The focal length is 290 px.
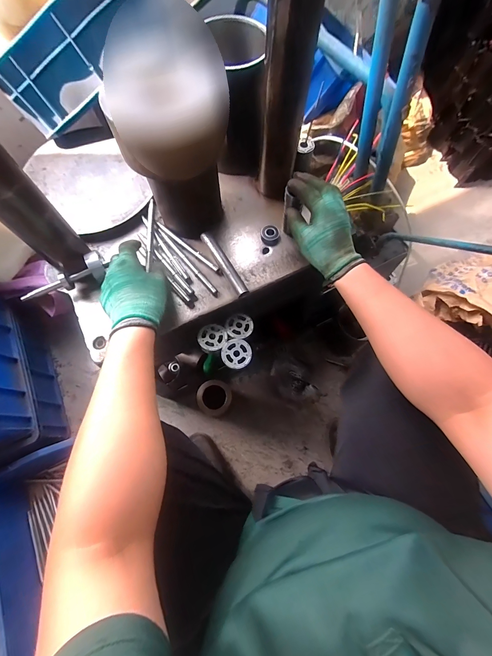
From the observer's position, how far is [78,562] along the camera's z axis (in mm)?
253

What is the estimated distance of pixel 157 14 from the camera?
1.625ft

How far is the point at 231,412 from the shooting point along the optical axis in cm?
85.8

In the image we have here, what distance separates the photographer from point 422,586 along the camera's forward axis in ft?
0.76

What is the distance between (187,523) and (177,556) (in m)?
0.04

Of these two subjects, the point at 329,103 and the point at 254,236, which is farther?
the point at 329,103

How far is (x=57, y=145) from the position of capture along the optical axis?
1.948 ft

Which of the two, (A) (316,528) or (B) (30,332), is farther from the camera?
(B) (30,332)

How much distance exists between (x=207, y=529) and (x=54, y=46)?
79.4 cm

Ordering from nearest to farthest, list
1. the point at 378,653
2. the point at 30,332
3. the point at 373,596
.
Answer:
1. the point at 378,653
2. the point at 373,596
3. the point at 30,332

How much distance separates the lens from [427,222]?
110.8cm

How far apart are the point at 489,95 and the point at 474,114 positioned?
0.209 feet

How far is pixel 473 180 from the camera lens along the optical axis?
1200 millimetres

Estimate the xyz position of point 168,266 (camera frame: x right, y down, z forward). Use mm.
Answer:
(-133, -106, 503)

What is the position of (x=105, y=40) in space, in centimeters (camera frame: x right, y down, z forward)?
(-24.1, -49.5, 50.2)

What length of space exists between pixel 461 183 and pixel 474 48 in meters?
0.41

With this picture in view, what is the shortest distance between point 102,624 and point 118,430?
0.16 metres

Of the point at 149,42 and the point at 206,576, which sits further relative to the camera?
the point at 149,42

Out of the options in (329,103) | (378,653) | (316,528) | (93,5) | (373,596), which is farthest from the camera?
(329,103)

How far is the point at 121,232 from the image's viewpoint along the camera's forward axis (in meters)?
0.54

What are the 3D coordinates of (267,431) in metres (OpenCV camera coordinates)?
(0.063, 0.299, 0.848)

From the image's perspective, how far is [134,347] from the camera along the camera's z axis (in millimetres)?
373

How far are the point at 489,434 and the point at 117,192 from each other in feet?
2.20
